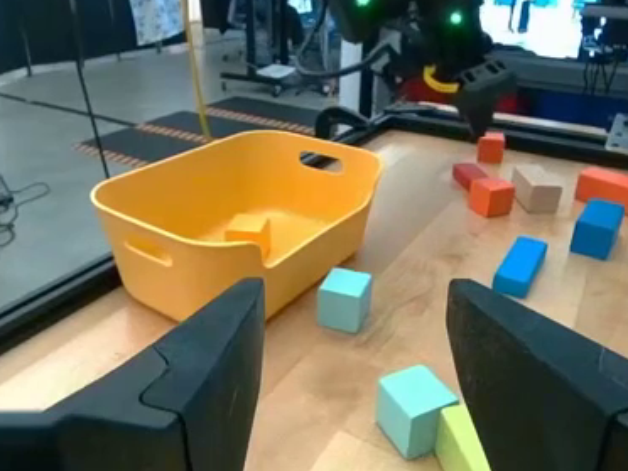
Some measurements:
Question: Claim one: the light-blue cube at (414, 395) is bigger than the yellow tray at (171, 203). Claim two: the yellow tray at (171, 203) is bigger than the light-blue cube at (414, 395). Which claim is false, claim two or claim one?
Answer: claim one

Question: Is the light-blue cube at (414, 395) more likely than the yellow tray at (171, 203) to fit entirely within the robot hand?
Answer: yes

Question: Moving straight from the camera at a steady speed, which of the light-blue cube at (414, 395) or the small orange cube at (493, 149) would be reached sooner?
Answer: the light-blue cube

